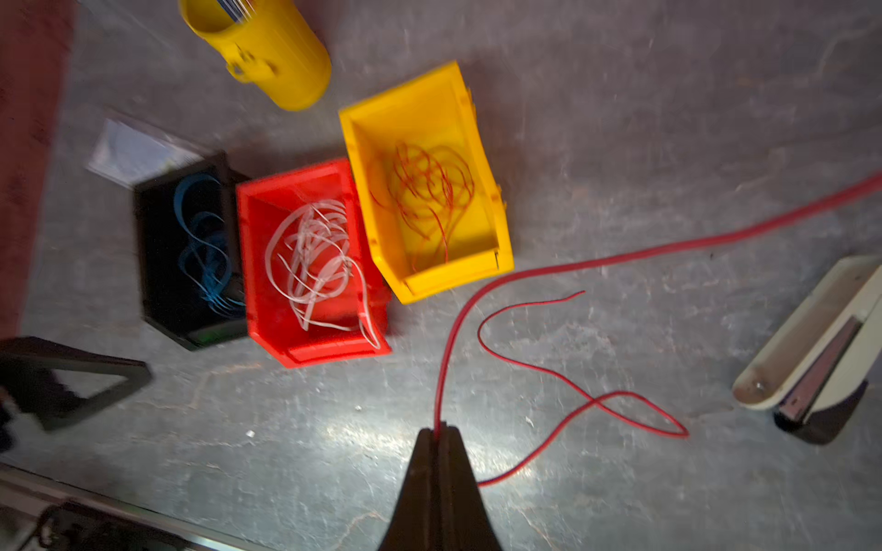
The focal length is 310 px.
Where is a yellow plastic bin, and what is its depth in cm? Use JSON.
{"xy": [421, 115], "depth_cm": 32.0}
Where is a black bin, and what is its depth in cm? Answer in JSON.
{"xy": [176, 308], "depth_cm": 34.7}
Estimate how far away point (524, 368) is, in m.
0.32
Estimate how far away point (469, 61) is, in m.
0.36
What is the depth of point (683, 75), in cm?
31.7
